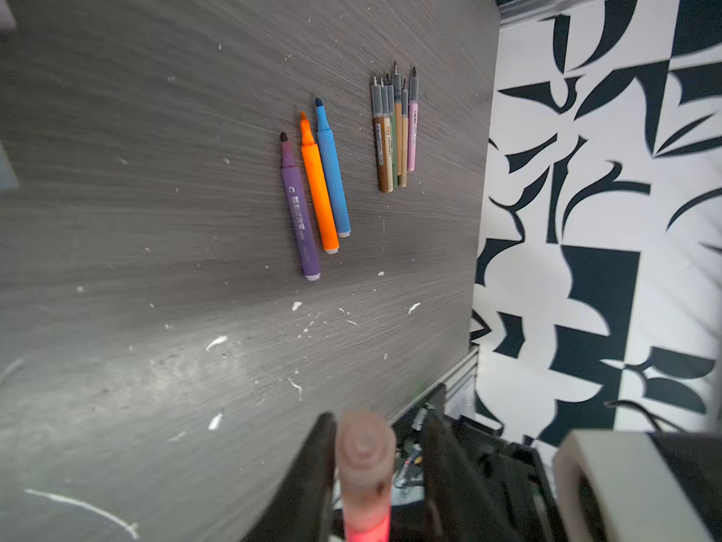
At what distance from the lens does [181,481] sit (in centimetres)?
23.5

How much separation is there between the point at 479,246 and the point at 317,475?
2.447ft

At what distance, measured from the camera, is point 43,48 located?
0.497ft

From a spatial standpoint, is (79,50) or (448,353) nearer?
(79,50)

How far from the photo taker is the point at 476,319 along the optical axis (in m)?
0.762

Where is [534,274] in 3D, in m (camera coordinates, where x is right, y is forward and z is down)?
(0.397, 0.668, 0.007)

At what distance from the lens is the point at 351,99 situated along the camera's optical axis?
313mm

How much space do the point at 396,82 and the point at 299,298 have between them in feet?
0.867

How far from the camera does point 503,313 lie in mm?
718

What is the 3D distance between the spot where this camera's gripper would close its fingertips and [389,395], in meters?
0.379

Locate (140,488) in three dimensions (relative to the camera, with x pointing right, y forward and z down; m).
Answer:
(-0.145, 0.215, 0.134)

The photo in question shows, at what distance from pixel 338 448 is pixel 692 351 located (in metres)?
0.748

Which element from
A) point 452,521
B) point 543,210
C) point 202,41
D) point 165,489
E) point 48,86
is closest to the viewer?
point 452,521

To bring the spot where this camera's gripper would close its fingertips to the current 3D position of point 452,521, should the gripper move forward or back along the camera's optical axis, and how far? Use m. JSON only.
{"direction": "back", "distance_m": 0.032}

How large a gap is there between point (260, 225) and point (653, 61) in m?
0.748

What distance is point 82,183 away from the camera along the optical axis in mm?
170

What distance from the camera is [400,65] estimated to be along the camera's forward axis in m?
0.367

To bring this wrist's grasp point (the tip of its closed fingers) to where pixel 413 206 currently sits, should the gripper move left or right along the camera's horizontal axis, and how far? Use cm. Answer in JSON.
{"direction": "right", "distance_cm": 7.4}

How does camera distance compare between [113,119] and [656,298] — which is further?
[656,298]

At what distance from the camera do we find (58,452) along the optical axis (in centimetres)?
18.0

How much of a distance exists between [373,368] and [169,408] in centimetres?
24.4

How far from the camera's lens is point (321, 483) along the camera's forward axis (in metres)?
0.074

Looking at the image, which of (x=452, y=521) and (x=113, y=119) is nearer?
(x=452, y=521)

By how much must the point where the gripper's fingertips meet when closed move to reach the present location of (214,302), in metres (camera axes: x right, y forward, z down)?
(-0.113, 0.138, -0.026)

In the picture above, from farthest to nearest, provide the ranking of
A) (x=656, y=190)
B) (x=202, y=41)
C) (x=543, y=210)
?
(x=543, y=210) → (x=656, y=190) → (x=202, y=41)

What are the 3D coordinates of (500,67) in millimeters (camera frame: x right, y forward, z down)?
(329, 678, -447)

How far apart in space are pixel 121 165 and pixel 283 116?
12.4 cm
